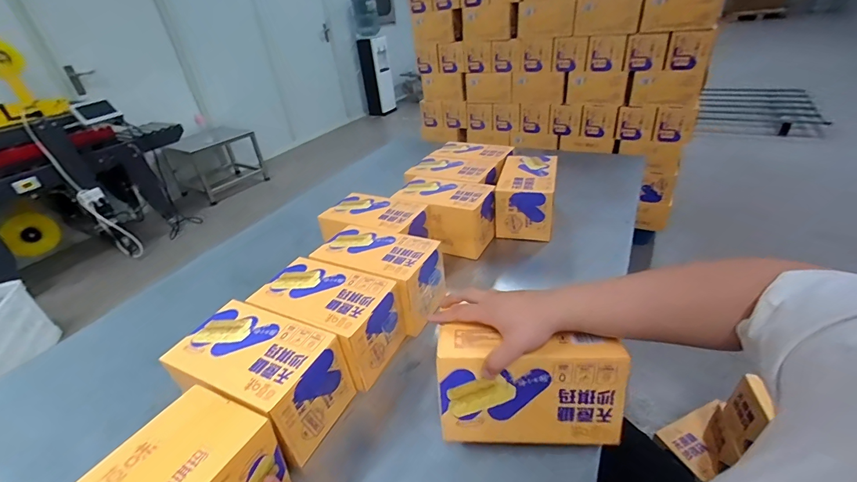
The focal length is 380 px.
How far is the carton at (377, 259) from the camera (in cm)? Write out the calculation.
Endpoints: (336, 233), (435, 311)
True size ≈ 25.1 cm
Size in the image = √((435 − 336)² + (311 − 233)²) = 126 px
Distance = focal length × true size / size in the image = 380 × 25.1 / 126 = 75.7 cm
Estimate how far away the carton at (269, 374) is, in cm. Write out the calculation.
Endpoints: (199, 325), (337, 419)
True size ≈ 25.3 cm
Size in the image = √((337 − 199)² + (419 − 325)²) = 167 px
Distance = focal length × true size / size in the image = 380 × 25.3 / 167 = 57.6 cm
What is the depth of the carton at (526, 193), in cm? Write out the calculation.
Endpoints: (526, 155), (526, 240)
True size ≈ 22.1 cm
Size in the image = 240 − 155 = 85 px
Distance = focal length × true size / size in the image = 380 × 22.1 / 85 = 98.8 cm
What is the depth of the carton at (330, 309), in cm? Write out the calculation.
Endpoints: (277, 273), (389, 363)
True size ≈ 25.2 cm
Size in the image = √((389 − 277)² + (363 − 273)²) = 144 px
Distance = focal length × true size / size in the image = 380 × 25.2 / 144 = 66.5 cm
